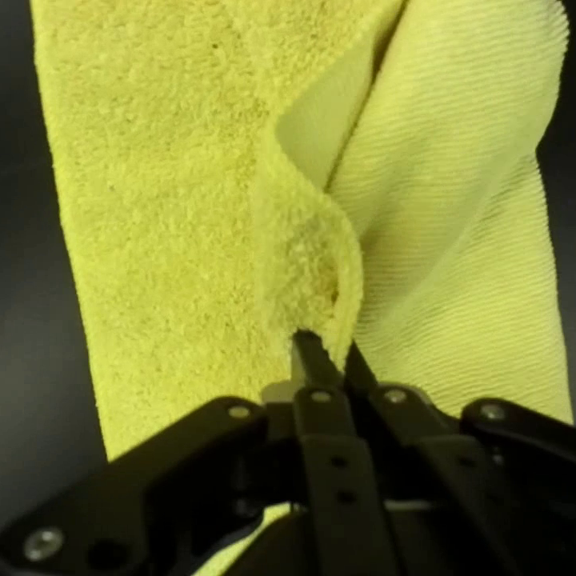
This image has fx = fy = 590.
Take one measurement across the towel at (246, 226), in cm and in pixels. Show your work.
Actual size ≈ 14.8 cm
Endpoints: (63, 228), (546, 223)
Size in the image = √((546 - 63)² + (228 - 223)²) = 483 px
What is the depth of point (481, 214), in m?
0.172
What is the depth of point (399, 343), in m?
0.178
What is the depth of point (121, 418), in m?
0.194
